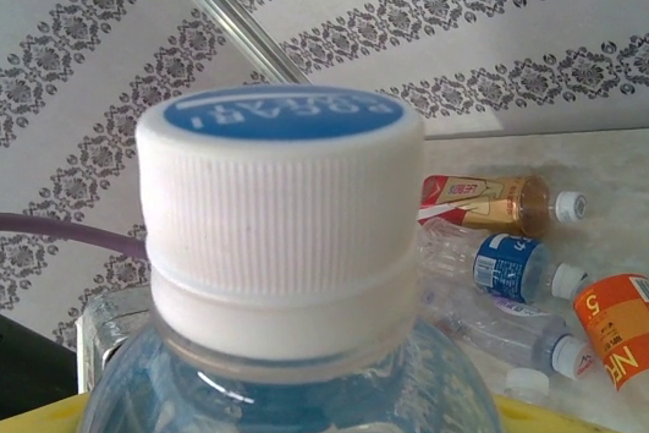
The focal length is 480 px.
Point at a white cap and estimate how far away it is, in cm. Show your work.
Location: (572, 356)
Edge pixels: (553, 349), (590, 365)
Span in the image = √((590 − 553)² + (365 − 349)²) = 40 px
Actual span ≈ 3.0 cm
Depth = focal length × actual span ÷ span in the image = 480 × 3.0 ÷ 40 = 36.0 cm
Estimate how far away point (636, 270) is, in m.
0.42
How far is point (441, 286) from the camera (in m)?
0.51
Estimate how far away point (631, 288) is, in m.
0.36
